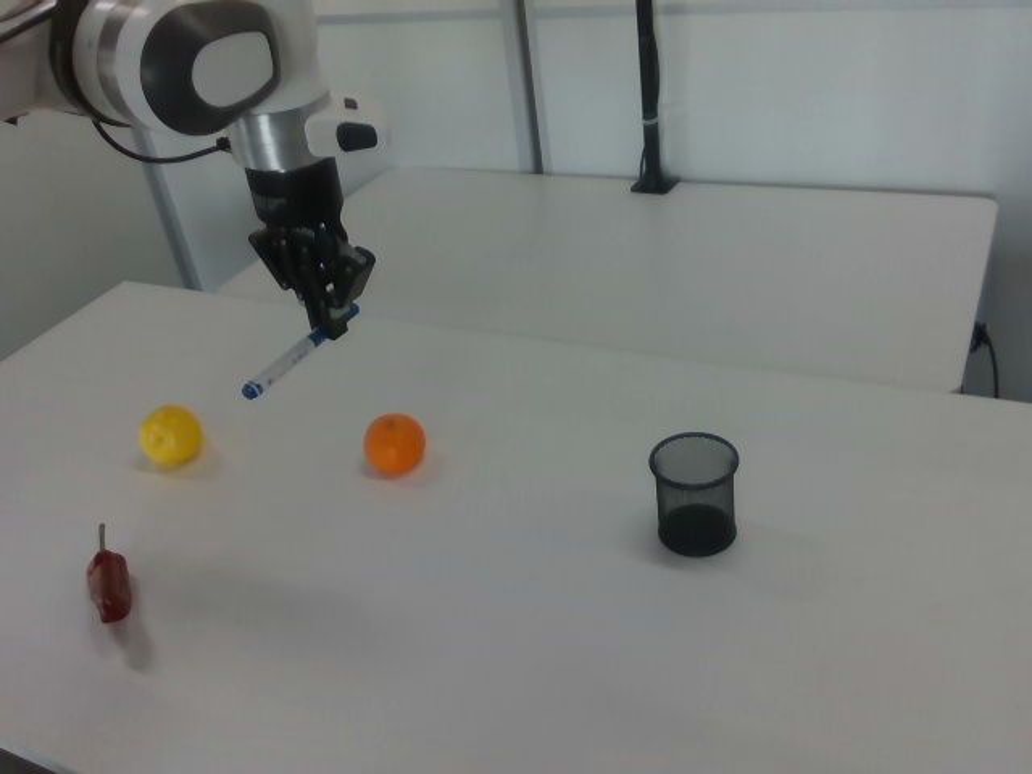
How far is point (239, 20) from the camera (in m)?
0.679
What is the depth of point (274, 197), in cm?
80.3
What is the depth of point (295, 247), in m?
0.864
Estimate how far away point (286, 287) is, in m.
0.904
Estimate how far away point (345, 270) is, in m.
0.840
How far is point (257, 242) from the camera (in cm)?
89.1
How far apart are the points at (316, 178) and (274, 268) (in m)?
0.127
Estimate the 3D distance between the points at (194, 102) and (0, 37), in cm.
14.1
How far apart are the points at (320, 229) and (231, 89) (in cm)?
17.0
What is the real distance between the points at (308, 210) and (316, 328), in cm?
14.1
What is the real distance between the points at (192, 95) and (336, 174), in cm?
17.7
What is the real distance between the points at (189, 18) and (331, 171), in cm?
18.5
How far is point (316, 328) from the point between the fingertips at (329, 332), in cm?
1.3
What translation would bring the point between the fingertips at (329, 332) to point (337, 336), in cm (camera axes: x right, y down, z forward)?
1.1, 0.4, -1.6
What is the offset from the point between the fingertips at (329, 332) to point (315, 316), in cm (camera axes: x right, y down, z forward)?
-1.1, -1.4, -1.2
